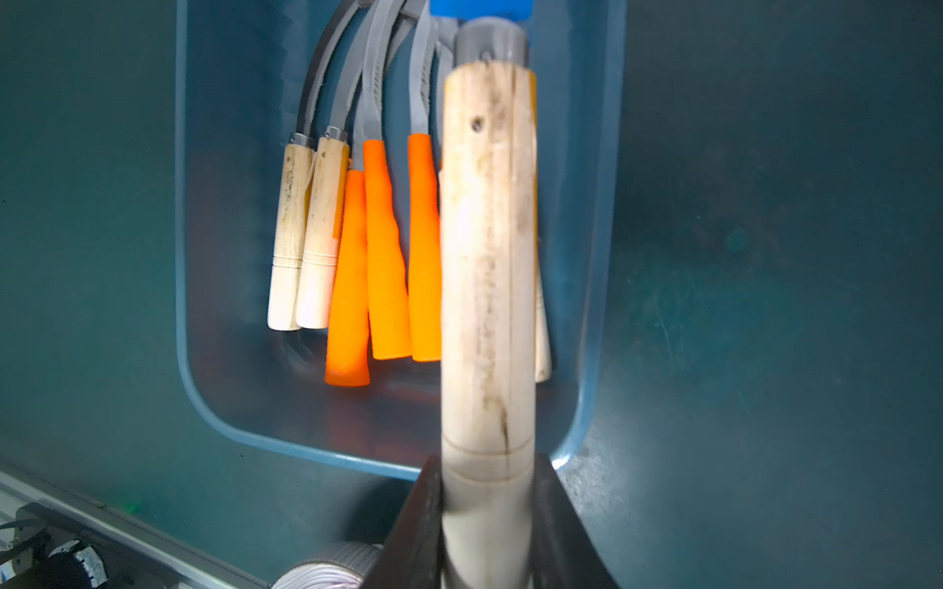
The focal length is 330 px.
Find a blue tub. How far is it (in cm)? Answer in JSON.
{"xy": [260, 393], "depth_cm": 22.1}
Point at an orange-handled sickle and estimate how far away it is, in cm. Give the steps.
Pixel: (348, 324)
Edge pixels: (347, 173), (347, 386)
Span in the image = 386 - 173 = 213 px
True span: about 14.4 cm
Distance from the camera = focal length * true span / span in the image = 330 * 14.4 / 213 = 22.3 cm
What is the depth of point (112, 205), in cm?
31.5
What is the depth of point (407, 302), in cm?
23.3
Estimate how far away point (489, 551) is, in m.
0.07
